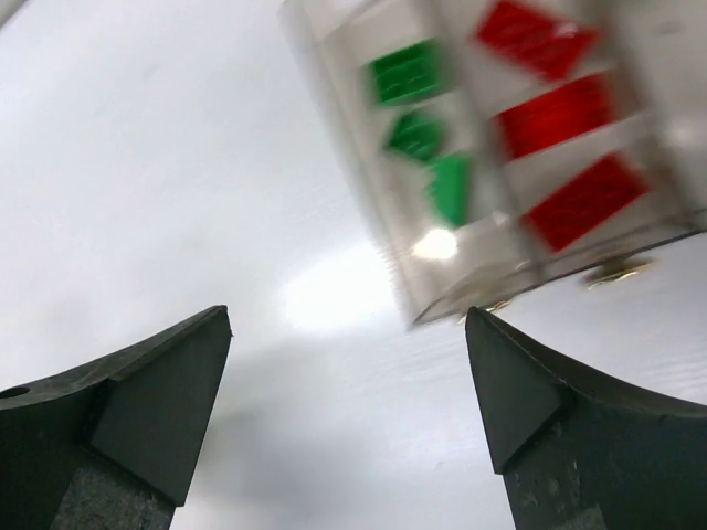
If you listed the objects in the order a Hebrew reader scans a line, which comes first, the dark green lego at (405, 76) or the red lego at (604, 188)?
the red lego
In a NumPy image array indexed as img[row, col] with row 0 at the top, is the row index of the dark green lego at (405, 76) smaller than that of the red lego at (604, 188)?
yes
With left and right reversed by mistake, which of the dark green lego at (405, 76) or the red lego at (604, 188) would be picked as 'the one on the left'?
the red lego
